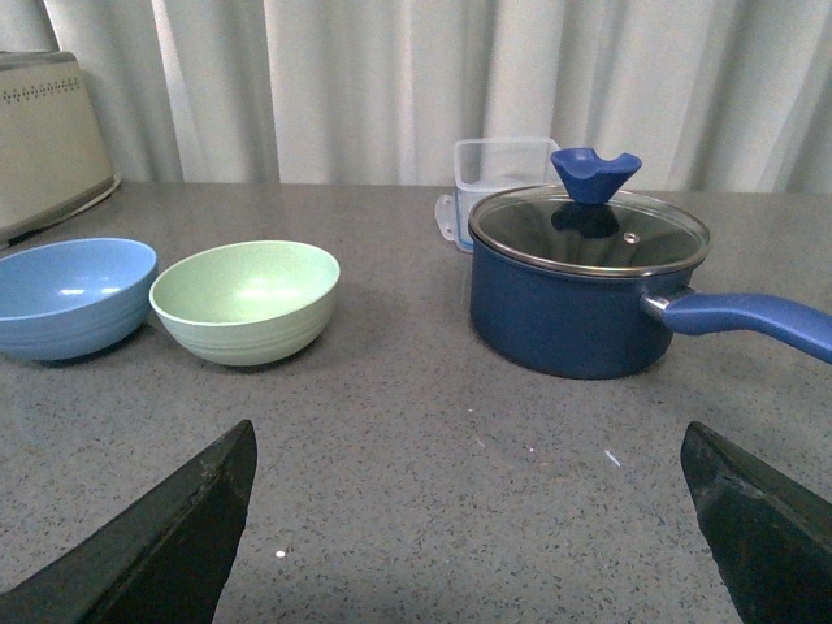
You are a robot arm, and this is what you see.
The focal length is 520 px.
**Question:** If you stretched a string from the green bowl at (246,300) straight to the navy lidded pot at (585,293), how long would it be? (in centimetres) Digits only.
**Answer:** 27

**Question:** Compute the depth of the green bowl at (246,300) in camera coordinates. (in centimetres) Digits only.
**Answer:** 42

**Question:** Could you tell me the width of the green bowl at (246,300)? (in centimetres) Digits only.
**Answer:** 12

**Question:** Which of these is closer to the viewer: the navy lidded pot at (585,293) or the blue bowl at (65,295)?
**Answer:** navy lidded pot

